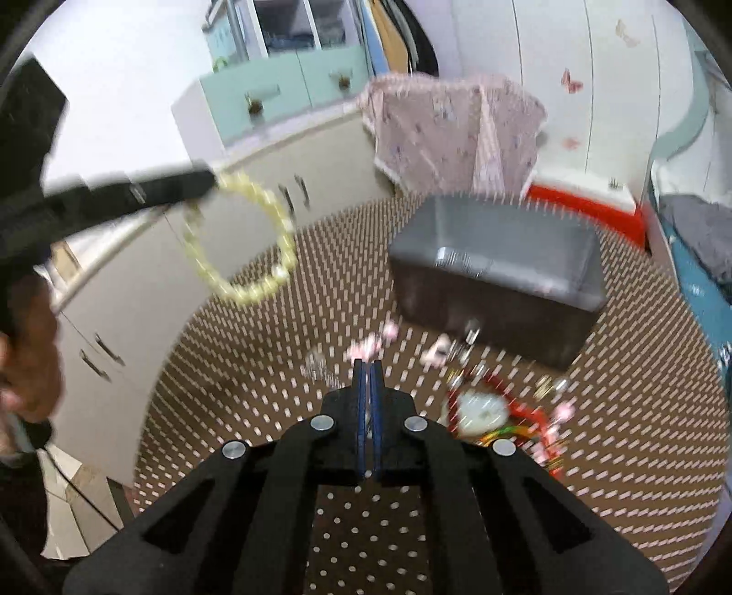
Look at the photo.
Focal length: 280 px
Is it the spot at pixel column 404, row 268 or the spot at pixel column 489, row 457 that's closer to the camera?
the spot at pixel column 489, row 457
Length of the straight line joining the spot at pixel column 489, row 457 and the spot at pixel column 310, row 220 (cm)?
92.7 centimetres
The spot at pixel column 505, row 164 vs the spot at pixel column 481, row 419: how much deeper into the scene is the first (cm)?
67.4 centimetres
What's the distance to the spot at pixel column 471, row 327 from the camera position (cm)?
17.9 centimetres
